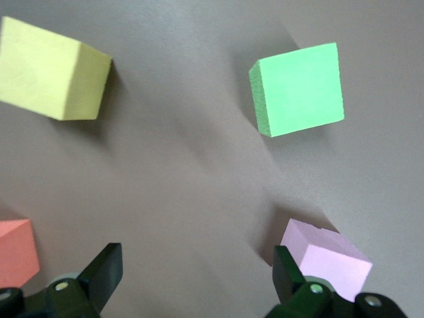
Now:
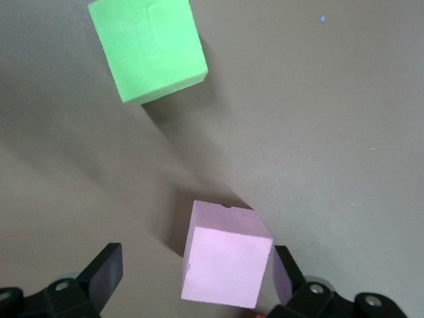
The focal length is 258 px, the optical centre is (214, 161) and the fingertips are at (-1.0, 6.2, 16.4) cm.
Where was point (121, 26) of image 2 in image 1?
[282, 77]
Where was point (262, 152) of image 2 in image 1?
[355, 185]
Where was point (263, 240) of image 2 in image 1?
[364, 263]
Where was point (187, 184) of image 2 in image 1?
[285, 204]
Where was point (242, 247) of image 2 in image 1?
[345, 266]
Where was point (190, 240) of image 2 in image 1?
[297, 253]
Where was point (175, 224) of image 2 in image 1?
[269, 237]
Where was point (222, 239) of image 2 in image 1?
[330, 257]
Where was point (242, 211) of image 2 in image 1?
[333, 234]
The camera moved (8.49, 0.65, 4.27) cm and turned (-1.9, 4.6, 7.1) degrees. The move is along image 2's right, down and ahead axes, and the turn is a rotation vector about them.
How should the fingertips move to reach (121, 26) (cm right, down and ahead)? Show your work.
In image 1: (282, 77)
Lens distortion: small
Without the rotation = (282, 77) rotated by (1.9, -4.6, -7.1) degrees = (250, 62)
Shift in x = 250 - 121 = 129 px
Pixels from centre = 250 - 214 = 36 px
Depth = (focal length × move right - pixels from centre × move ahead) / shift = (258 × 8.49 - 36 × 4.27) / 129 = (2190.42 - 153.72) / 129 = 2036.7 / 129 = 15.8 cm
Right of the camera = (x - centre x) × depth / focal length = (121 - 214) × 15.8 / 258 = -5.7 cm
Down from the camera = (y - centre y) × depth / focal length = (26 - 161) × 15.8 / 258 = -8.3 cm
From the fingertips = (right, down, depth) - fingertips = (-5.7, -8.3, 15.8) - (-1.0, 6.2, 16.4) = (-4.7, -14.5, -0.6) cm
Would closing now pinch that exact spot? no
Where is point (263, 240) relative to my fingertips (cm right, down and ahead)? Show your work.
In image 1: (364, 263)
Lens distortion: small
Without the rotation = (364, 263) rotated by (1.9, -4.6, -7.1) degrees = (346, 232)
Shift in x = 346 - 263 = 83 px
Pixels from centre = 346 - 214 = 132 px
Depth = (focal length × move right - pixels from centre × move ahead) / shift = (258 × 8.49 - 132 × 4.27) / 83 = (2190.42 - 563.64) / 83 = 1626.78 / 83 = 19.6 cm
Right of the camera = (x - centre x) × depth / focal length = (263 - 214) × 19.6 / 258 = 3.7 cm
Down from the camera = (y - centre y) × depth / focal length = (240 - 161) × 19.6 / 258 = 6.0 cm
From the fingertips = (right, down, depth) - fingertips = (3.7, 6.0, 19.6) - (-1.0, 6.2, 16.4) = (4.7, -0.2, 3.2) cm
Would closing now pinch that exact spot? no
